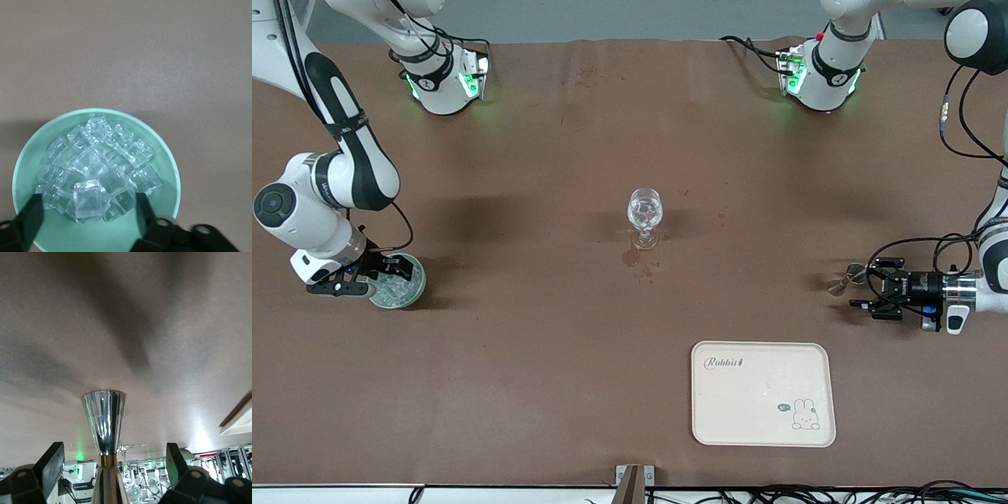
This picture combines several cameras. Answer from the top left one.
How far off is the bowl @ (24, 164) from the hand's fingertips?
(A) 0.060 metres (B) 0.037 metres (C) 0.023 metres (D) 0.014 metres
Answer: A
